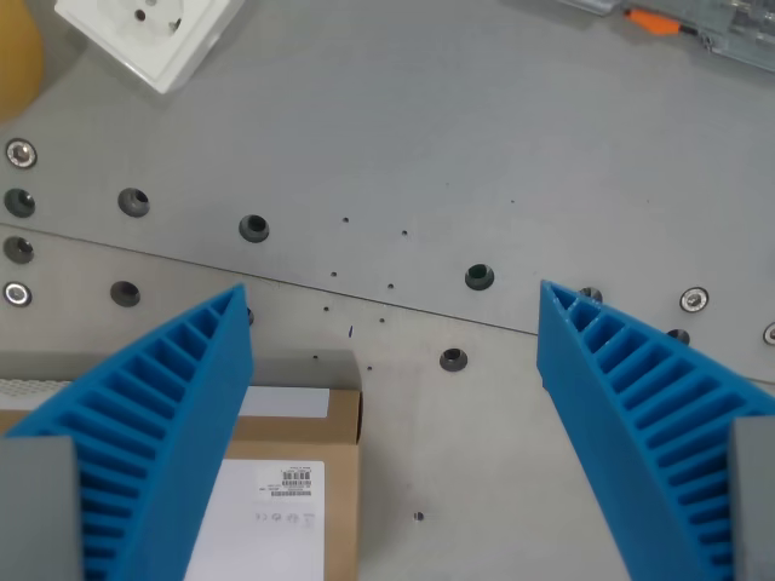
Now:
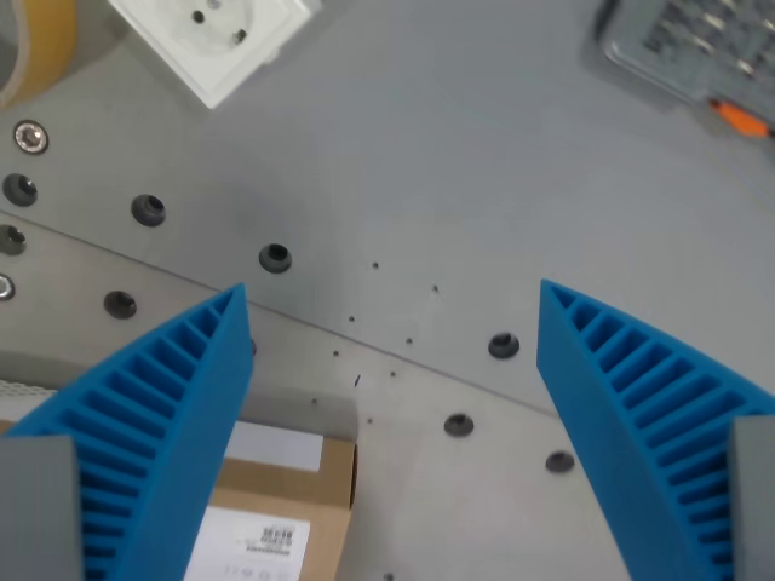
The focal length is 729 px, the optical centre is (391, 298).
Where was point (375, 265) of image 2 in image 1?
[346, 219]
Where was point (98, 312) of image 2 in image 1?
[106, 304]
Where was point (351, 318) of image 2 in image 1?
[333, 274]
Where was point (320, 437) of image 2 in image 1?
[326, 390]
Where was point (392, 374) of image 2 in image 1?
[382, 320]
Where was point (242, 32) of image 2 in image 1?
[179, 20]
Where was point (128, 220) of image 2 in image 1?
[118, 215]
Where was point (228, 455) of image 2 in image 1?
[242, 414]
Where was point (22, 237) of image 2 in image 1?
[30, 247]
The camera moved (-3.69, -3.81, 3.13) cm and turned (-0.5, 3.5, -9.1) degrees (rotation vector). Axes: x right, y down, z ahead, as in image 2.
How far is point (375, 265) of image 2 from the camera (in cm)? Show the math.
Same point in image 1: (346, 219)
Lens distortion: small
Corrected for the turn = (346, 219) rotated by (0.5, -3.5, 9.1) degrees = (315, 202)
Shift in y = 202 − 265 = -63 px
Pixels from centre = 202 − 298 = -96 px
Depth = (focal length × move down − pixels from centre × move ahead) ÷ shift = (729 × (-3.81) − (-96) × 3.13) ÷ (-63) = (-2777.49 − (-300.48)) ÷ (-63) = -2477.01 ÷ (-63) = 39.3 cm
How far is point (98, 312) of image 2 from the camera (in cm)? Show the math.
Same point in image 1: (106, 304)
Lens distortion: small
Corrected for the turn = (106, 304) rotated by (0.5, -3.5, 9.1) degrees = (57, 248)
Shift in y = 248 − 312 = -64 px
Pixels from centre = 248 − 298 = -50 px
Depth = (focal length × move down − pixels from centre × move ahead) ÷ shift = (729 × (-3.81) − (-50) × 3.13) ÷ (-64) = (-2777.49 − (-156.5)) ÷ (-64) = -2620.99 ÷ (-64) = 41.0 cm
